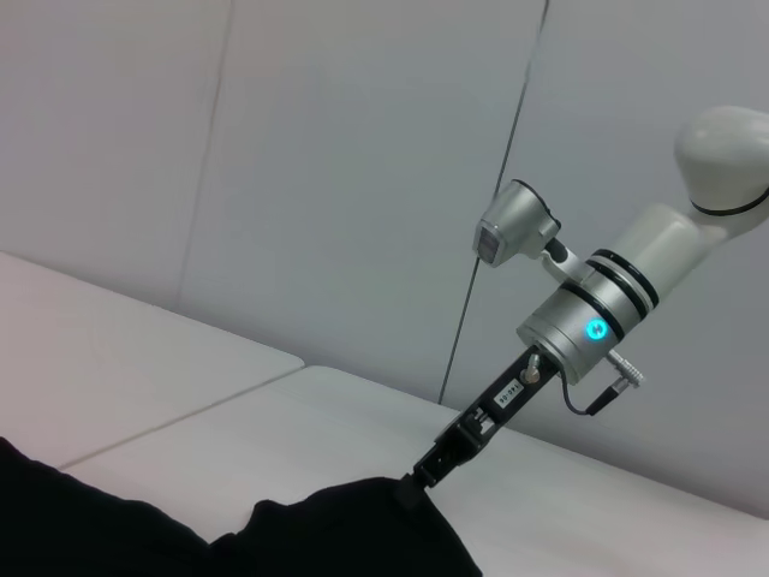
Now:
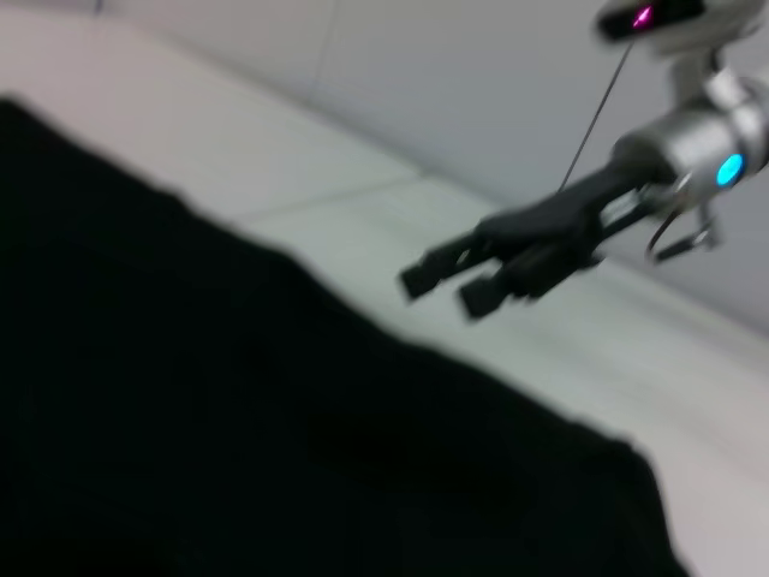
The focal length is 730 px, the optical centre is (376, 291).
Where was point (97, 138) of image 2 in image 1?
out of view
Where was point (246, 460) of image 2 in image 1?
out of view
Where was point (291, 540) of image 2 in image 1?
out of view
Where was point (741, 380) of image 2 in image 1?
[678, 561]
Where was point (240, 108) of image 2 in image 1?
[82, 336]
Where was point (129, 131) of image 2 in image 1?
out of view
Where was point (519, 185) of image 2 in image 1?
[401, 373]
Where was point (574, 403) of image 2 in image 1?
out of view
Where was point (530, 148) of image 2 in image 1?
[405, 333]
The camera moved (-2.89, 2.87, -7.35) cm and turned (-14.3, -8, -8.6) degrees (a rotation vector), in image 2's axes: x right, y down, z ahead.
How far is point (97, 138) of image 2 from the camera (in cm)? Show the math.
Match in image 1: out of view, so can't triangulate
Depth by eye ≈ 66.3 cm
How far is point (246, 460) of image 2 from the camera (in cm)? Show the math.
Match in image 1: out of view, so can't triangulate
Depth by eye ≈ 37.1 cm
